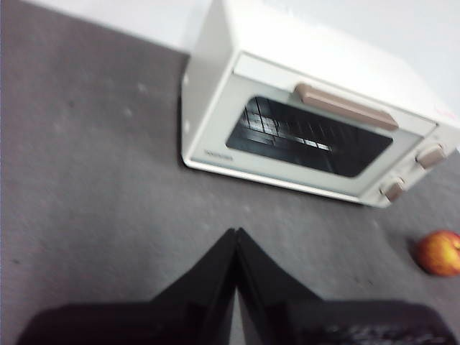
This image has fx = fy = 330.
Query: In the left-right direction, how far is the handle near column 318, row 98 from the fingers?
Result: 89 mm to the right
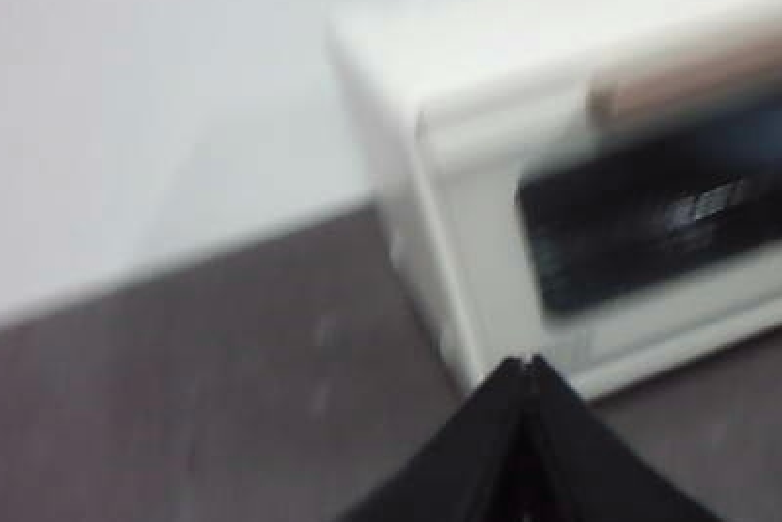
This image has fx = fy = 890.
Query: In the left-right direction, how far is the handle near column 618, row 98 from the fingers?
Result: 39 mm to the right
